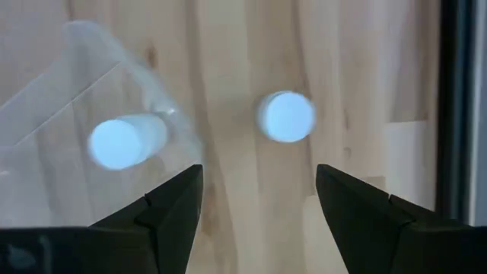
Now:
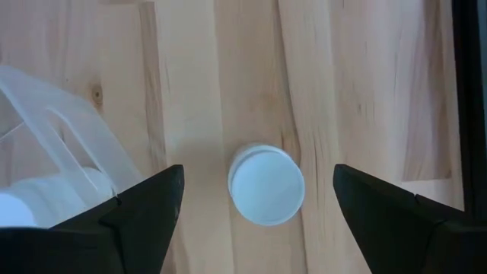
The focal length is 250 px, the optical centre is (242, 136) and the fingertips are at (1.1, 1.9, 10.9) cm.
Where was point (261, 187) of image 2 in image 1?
[283, 116]
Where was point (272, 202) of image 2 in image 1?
[291, 125]
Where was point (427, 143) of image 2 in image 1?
[410, 92]
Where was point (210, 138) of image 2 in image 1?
[240, 90]
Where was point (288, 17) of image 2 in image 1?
out of view
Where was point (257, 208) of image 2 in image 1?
[281, 130]
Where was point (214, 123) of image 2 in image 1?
[243, 80]
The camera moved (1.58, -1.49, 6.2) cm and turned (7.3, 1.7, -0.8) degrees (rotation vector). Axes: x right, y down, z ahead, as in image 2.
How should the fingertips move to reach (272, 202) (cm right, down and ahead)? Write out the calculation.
Same point in image 1: (291, 125)
Lens distortion: small
With the camera's turn undone = (291, 125) rotated by (-7.3, -1.7, 0.8) degrees = (283, 158)
Shift in y = 158 − 202 = -44 px
Pixels from centre = 158 − 136 = 22 px
Depth = (focal length × move down − pixels from centre × move ahead) / shift = (250 × (-1.49) − 22 × 6.2) / (-44) = (-372.5 − 136.4) / (-44) = -508.9 / (-44) = 11.6 cm
Right of the camera = (x − centre x) × depth / focal length = (272 − 242) × 11.6 / 250 = 1.4 cm
Down from the camera = (y − centre y) × depth / focal length = (202 − 136) × 11.6 / 250 = 3.1 cm
From the fingertips = (right, down, depth) − fingertips = (1.4, 3.1, 11.6) − (1.1, 1.9, 10.9) = (0.3, 1.2, 0.7) cm
Would the fingertips close on that exact spot? maybe
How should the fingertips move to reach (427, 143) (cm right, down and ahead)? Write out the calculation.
Same point in image 1: (410, 92)
Lens distortion: small
With the camera's turn undone = (410, 92) rotated by (-7.3, -1.7, 0.8) degrees = (398, 127)
Shift in x = 398 − 427 = -29 px
Pixels from centre = 398 − 242 = 156 px
Depth = (focal length × move right − pixels from centre × move ahead) / shift = (250 × 1.58 − 156 × 6.2) / (-29) = (395 − 967.2) / (-29) = -572.2 / (-29) = 19.7 cm
Right of the camera ≈ 14.8 cm
Down from the camera ≈ 0.6 cm
From the fingertips = (right, down, depth) − fingertips = (14.8, 0.6, 19.7) − (1.1, 1.9, 10.9) = (13.7, -1.3, 8.8) cm
Would the fingertips close on that exact spot? no
